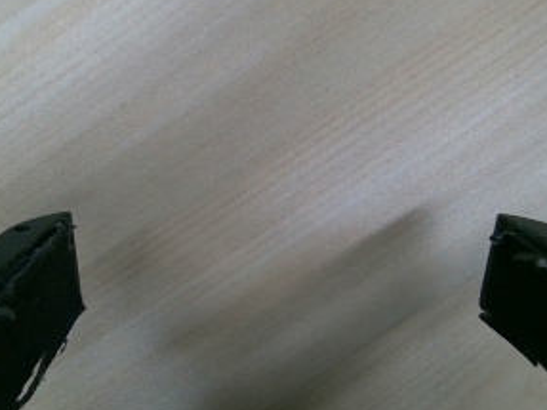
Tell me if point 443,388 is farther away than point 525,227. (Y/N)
Y
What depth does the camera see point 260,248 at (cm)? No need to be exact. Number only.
11
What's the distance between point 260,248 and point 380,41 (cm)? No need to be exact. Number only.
6
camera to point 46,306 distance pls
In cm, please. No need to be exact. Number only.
7
